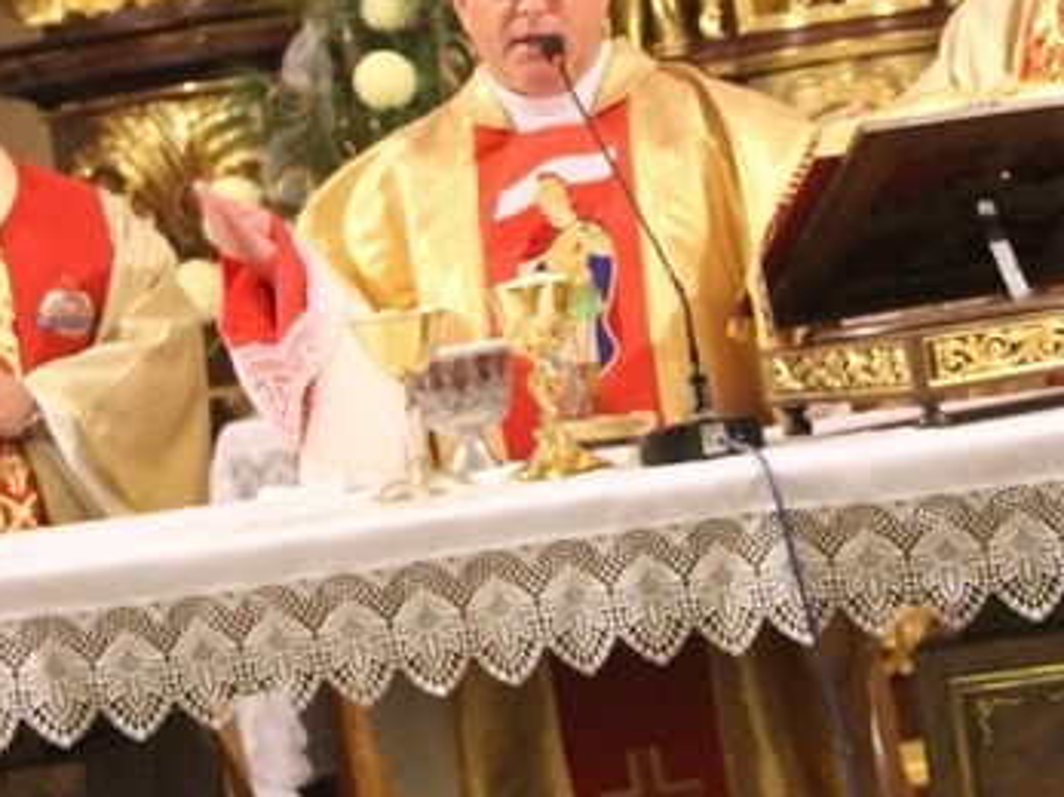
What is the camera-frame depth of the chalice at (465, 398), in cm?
370.7
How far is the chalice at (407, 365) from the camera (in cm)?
368.9
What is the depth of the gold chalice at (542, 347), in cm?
371.9
